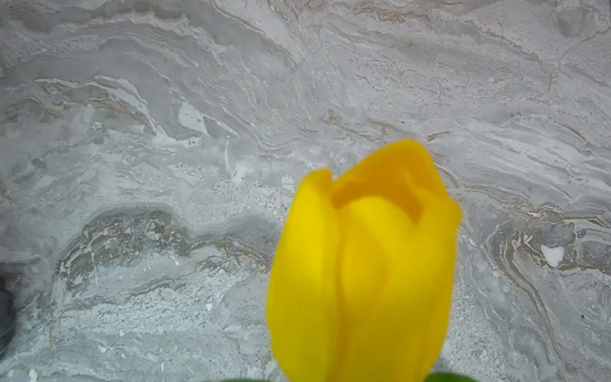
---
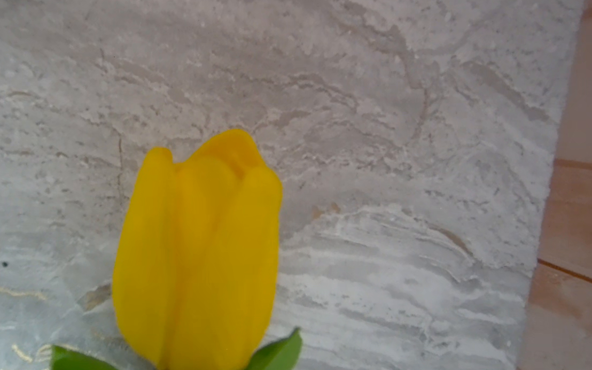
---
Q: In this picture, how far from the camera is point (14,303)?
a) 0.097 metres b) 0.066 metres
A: a)
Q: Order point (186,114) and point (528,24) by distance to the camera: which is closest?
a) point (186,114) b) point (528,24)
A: a)
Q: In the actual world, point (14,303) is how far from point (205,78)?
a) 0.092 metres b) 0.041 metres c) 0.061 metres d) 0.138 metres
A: a)
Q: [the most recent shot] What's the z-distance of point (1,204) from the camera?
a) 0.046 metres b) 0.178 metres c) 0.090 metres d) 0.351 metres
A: c)
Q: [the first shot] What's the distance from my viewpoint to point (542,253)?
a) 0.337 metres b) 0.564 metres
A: a)
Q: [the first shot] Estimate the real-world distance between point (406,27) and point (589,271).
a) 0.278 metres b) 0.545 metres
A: a)
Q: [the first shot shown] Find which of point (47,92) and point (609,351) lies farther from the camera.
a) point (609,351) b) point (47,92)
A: b)
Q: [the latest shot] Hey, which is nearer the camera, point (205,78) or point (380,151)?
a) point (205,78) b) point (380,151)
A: a)
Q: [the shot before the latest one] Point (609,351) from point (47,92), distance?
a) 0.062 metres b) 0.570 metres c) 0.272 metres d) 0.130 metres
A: b)
